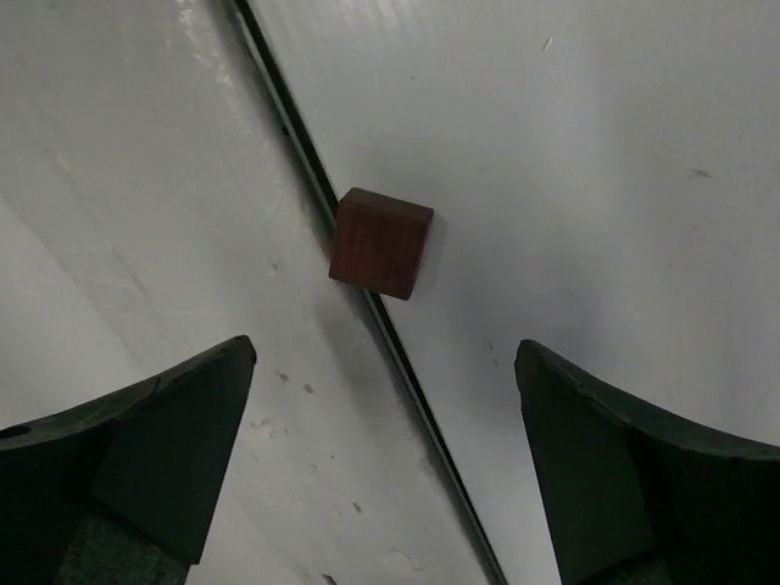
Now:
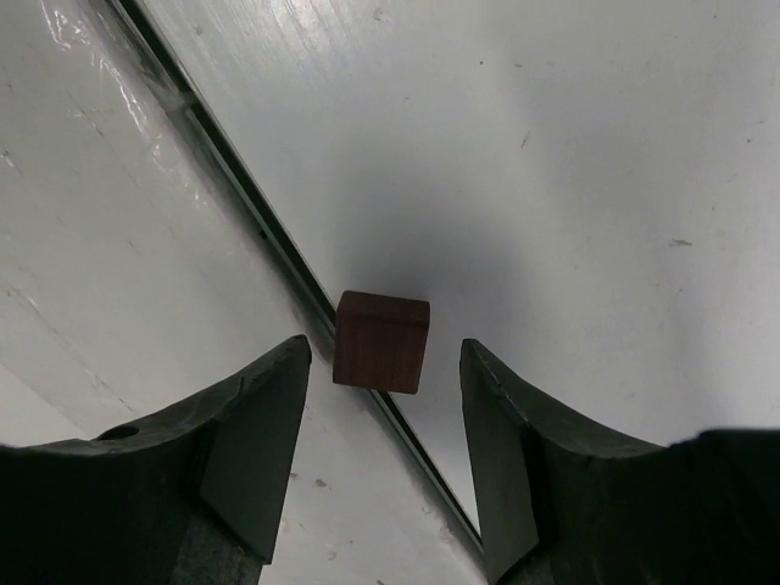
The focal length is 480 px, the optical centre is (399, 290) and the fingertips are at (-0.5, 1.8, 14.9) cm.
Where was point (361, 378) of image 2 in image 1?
[356, 275]
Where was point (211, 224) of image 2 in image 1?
[232, 100]
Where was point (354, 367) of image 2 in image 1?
[350, 262]
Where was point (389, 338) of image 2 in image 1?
[386, 233]
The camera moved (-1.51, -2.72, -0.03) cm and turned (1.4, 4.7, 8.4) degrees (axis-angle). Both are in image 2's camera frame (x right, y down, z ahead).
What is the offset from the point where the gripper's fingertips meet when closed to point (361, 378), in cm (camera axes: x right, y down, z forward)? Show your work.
Same point in image 1: (356, 275)
Lens distortion: small
With the camera's turn undone = (356, 275) rotated by (-1.4, -4.7, -8.4) degrees = (315, 296)
Parallax in y = 296 − 378 = -82 px
Pixels from centre = 296 − 290 = 6 px
Depth = (focal length × move down − pixels from centre × move ahead) ÷ parallax = (480 × (-2.72) − 6 × (-0.03)) ÷ (-82) = (-1305.6 − (-0.18)) ÷ (-82) = -1305.42 ÷ (-82) = 15.9 cm
Right of the camera = (x − centre x) × depth ÷ focal length = (361 − 399) × 15.9 ÷ 480 = -1.3 cm
Down from the camera = (y − centre y) × depth ÷ focal length = (378 − 290) × 15.9 ÷ 480 = 2.9 cm
Offset = (right, down, depth) − fingertips = (-1.3, 2.9, 15.9) − (-0.5, 1.8, 14.9) = (-0.8, 1.1, 1.0) cm
Would closing now pinch that exact spot? maybe
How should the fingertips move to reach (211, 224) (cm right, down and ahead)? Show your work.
Same point in image 1: (232, 100)
Lens distortion: small
With the camera's turn undone = (232, 100) rotated by (-1.4, -4.7, -8.4) degrees = (162, 137)
Parallax in y = 137 − 224 = -87 px
Pixels from centre = 137 − 290 = -153 px
Depth = (focal length × move down − pixels from centre × move ahead) ÷ parallax = (480 × (-2.72) − (-153) × (-0.03)) ÷ (-87) = (-1305.6 − 4.59) ÷ (-87) = -1310.19 ÷ (-87) = 15.1 cm
Right of the camera = (x − centre x) × depth ÷ focal length = (211 − 399) × 15.1 ÷ 480 = -5.9 cm
Down from the camera = (y − centre y) × depth ÷ focal length = (224 − 290) × 15.1 ÷ 480 = -2.1 cm
Offset = (right, down, depth) − fingertips = (-5.9, -2.1, 15.1) − (-0.5, 1.8, 14.9) = (-5.4, -3.9, 0.2) cm
Would closing now pinch that exact spot? no
